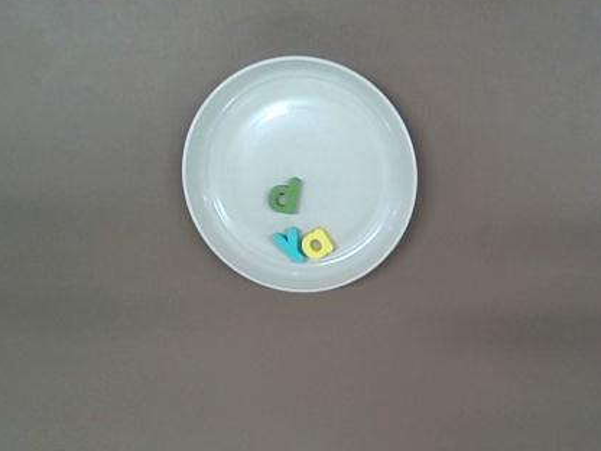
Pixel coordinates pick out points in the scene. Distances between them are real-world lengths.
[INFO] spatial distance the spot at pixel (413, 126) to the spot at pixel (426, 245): 10.6 cm
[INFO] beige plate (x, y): (249, 136)
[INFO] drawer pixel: not in the image
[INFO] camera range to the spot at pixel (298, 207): 50.4 cm
